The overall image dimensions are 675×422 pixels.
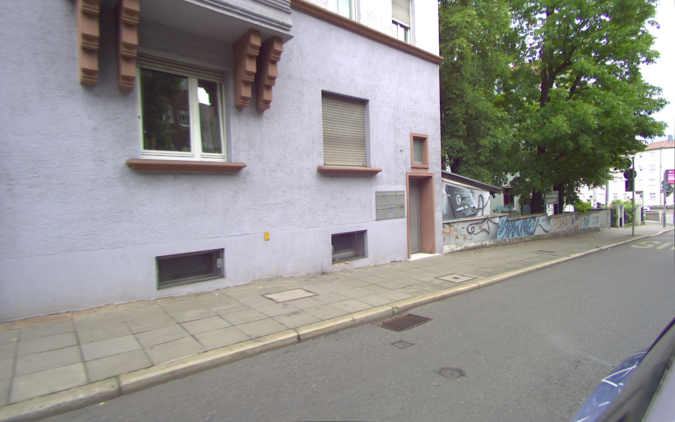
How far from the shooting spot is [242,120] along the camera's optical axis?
6409 mm

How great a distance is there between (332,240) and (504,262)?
4.52m

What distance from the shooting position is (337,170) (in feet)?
25.3

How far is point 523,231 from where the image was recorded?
1457cm

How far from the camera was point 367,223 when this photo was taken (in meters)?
8.50

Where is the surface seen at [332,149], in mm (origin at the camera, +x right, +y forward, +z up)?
(-12, 7962, 1263)

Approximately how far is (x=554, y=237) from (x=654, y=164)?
82.5 metres

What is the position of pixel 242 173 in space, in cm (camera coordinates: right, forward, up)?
(-167, 642, 58)

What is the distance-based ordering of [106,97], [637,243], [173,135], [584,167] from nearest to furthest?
[106,97], [173,135], [637,243], [584,167]

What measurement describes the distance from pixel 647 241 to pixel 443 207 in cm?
1120

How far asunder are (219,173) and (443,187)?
7485mm

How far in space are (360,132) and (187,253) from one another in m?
4.72

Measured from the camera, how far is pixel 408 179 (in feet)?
30.9

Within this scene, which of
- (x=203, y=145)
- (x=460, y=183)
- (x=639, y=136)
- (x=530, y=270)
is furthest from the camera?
(x=639, y=136)

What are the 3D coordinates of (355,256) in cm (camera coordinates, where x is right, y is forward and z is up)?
(54, 831, -114)

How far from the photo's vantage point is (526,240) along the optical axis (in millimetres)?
14343

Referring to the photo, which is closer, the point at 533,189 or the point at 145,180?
the point at 145,180

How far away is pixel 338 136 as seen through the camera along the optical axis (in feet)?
26.3

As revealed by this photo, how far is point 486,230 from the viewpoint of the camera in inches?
493

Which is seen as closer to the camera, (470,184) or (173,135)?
(173,135)

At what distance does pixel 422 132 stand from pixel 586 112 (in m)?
8.80

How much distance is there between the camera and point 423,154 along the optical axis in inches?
396

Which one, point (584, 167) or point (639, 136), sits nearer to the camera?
point (639, 136)
